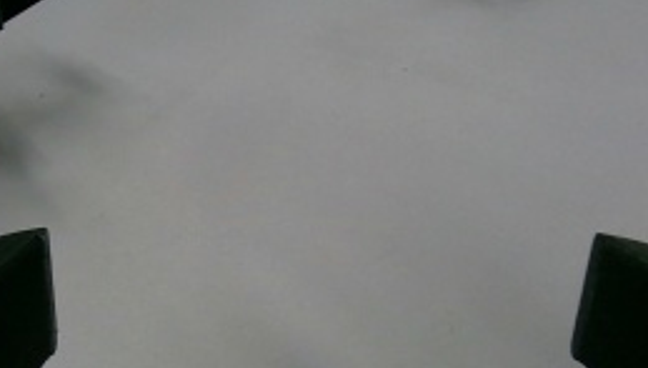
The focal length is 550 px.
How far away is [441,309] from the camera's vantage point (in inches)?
7.38

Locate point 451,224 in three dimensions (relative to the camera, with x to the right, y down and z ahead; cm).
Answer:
(4.7, 1.5, 21.0)

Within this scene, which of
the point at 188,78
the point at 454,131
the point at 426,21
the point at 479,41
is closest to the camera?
the point at 454,131

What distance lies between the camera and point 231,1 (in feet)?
1.286

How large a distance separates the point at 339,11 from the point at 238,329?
216 millimetres

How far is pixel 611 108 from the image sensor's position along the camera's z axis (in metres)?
0.230

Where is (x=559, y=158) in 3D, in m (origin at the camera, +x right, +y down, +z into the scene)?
(0.088, -0.009, 0.220)

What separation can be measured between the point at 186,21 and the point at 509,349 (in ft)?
1.042

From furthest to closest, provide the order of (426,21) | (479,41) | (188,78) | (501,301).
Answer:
1. (188,78)
2. (426,21)
3. (479,41)
4. (501,301)

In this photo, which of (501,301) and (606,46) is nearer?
(501,301)

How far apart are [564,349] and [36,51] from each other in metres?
0.439

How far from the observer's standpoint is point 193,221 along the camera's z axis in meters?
0.247

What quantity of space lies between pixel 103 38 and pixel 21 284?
38.1 centimetres

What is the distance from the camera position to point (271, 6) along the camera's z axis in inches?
14.60

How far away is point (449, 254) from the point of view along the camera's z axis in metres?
0.202

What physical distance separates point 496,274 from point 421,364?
1.62 inches

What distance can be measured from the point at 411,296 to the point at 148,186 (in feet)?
0.490

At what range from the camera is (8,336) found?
73 millimetres

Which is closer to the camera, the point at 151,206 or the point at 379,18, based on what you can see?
the point at 151,206

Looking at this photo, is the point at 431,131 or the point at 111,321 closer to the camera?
the point at 111,321

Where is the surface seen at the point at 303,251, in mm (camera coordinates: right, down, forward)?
(-9, 27, 219)

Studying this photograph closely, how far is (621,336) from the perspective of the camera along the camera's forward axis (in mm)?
87

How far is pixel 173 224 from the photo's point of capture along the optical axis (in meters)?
0.249
